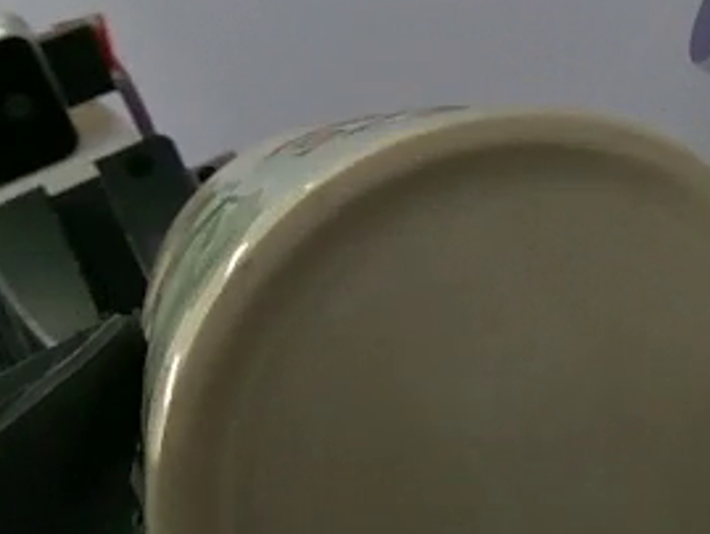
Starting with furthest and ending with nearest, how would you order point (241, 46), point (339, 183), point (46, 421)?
point (241, 46)
point (46, 421)
point (339, 183)

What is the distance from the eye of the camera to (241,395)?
97mm

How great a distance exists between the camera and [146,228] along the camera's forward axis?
0.896 feet

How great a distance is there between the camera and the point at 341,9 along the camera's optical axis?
78.8 centimetres

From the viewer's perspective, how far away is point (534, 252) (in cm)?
9.8

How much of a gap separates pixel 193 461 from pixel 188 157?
72.2 centimetres

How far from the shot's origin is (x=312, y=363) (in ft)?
0.322

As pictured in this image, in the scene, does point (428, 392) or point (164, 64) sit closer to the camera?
point (428, 392)

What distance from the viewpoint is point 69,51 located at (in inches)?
11.94

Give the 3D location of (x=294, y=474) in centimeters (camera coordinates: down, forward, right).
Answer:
(1.9, 9.9, -0.5)

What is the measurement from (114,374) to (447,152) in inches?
2.53

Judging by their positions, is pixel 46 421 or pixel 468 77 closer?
pixel 46 421

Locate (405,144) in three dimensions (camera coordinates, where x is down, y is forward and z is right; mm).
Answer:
(-11, 95, 5)

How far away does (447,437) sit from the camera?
0.100 metres

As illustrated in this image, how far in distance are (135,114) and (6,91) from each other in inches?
1.49

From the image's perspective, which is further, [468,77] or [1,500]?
[468,77]

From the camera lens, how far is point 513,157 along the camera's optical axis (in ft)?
0.316

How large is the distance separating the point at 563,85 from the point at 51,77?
22.58 inches

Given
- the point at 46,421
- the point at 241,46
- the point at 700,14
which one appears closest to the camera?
the point at 46,421

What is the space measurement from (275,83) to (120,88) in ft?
1.608

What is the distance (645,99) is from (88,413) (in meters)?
0.742

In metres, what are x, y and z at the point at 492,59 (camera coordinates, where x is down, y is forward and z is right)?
(-0.162, 0.800, 0.108)

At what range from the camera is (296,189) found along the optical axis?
0.315 feet
